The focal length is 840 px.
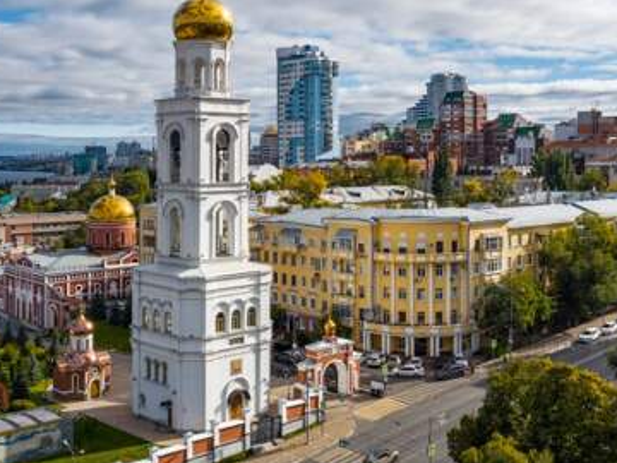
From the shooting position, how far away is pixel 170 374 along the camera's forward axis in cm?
3774

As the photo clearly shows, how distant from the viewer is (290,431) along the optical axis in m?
38.3

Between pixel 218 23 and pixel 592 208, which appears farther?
pixel 592 208

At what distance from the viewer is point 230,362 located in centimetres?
3816

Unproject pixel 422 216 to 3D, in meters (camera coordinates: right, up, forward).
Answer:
(7.41, 0.97, 54.67)

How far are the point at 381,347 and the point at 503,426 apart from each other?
1140 inches

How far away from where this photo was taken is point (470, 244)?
54.3 metres

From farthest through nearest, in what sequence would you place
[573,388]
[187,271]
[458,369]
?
1. [458,369]
2. [187,271]
3. [573,388]

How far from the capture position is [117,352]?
56.3 metres

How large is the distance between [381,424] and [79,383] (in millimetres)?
16093

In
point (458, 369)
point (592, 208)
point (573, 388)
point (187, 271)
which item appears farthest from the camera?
point (592, 208)

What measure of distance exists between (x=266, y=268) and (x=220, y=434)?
8052 mm

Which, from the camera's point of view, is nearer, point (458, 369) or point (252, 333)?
point (252, 333)

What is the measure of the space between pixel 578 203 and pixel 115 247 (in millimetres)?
40446

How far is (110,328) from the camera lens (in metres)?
63.5

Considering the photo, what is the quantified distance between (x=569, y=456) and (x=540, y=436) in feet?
3.36

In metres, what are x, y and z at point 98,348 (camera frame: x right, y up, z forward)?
(-14.43, -8.04, 57.57)

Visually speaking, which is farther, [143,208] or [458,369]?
[143,208]

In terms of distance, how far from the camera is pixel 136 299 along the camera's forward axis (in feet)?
130

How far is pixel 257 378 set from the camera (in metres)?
39.4

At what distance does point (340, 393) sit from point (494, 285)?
1441 cm

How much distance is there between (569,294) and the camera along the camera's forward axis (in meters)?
57.1

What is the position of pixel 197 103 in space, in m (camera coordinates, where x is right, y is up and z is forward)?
(-4.94, 5.69, 36.91)
